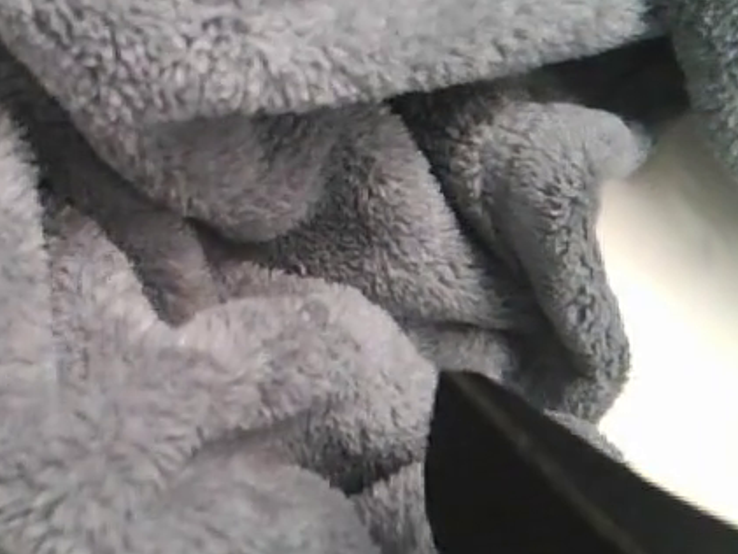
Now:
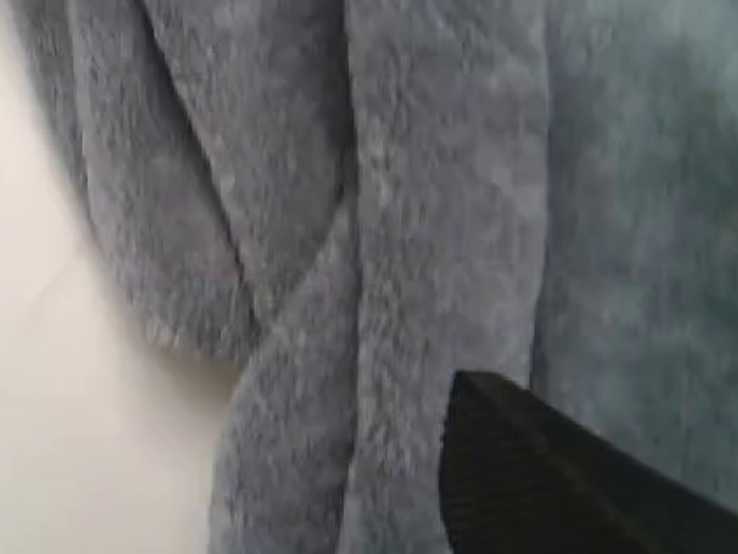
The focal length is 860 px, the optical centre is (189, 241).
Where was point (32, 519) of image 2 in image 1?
out of view
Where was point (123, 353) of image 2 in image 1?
out of view
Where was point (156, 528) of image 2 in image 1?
out of view
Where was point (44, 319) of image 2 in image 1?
out of view
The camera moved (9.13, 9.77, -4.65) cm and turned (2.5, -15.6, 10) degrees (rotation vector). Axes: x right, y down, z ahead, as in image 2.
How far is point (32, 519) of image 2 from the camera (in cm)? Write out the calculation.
In image 1: out of view, so can't triangulate
Depth by eye ≈ 24.9 cm
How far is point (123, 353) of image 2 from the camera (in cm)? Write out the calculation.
In image 1: out of view, so can't triangulate
Depth by eye ≈ 24.2 cm
